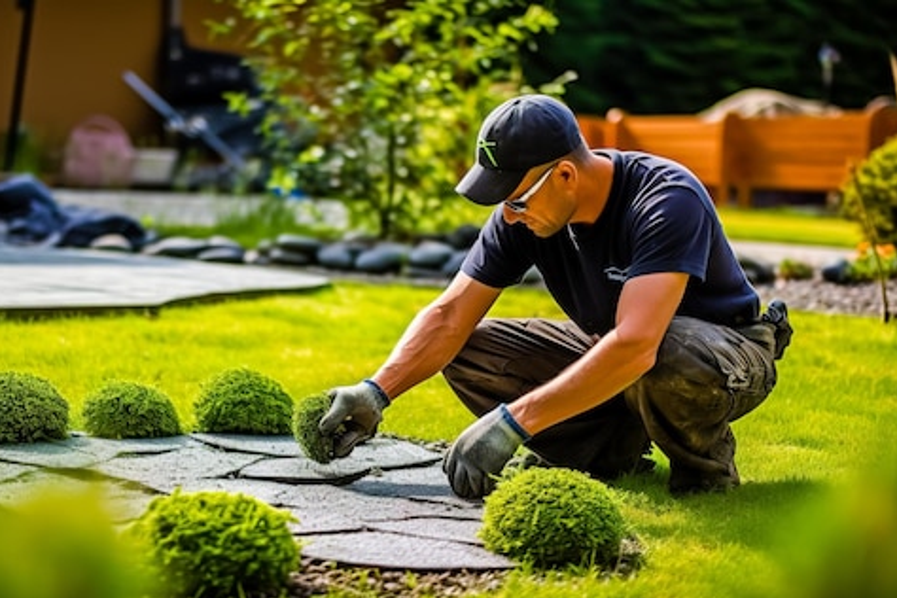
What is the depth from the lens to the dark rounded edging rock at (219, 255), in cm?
1043.0
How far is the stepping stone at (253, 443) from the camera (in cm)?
476.2
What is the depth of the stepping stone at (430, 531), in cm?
381.6
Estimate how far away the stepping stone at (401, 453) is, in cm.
473.0
